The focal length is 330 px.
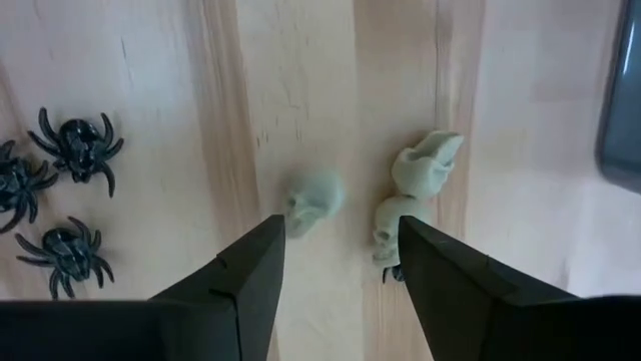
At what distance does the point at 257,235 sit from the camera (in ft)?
0.289

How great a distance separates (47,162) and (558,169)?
229 millimetres

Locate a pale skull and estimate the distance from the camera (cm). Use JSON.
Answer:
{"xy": [311, 204], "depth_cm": 13.0}

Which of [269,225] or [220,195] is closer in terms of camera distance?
[269,225]

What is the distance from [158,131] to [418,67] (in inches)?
4.22

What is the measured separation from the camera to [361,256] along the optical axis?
0.153 metres

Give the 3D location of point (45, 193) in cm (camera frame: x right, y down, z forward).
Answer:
(-9.7, 0.4, 11.5)

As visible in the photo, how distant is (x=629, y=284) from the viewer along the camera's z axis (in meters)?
0.207

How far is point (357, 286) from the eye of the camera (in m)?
0.157

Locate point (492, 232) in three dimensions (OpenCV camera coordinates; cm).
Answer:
(9.1, 2.7, 17.0)

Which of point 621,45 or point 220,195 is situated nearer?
point 220,195

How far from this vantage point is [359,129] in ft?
0.455

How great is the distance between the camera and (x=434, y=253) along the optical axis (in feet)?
0.266

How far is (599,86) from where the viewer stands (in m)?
0.164

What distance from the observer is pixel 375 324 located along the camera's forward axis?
0.165 m

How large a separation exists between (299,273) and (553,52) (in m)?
0.158

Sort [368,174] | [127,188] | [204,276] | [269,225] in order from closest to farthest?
[204,276], [269,225], [127,188], [368,174]

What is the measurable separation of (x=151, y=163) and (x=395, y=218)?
0.323 feet
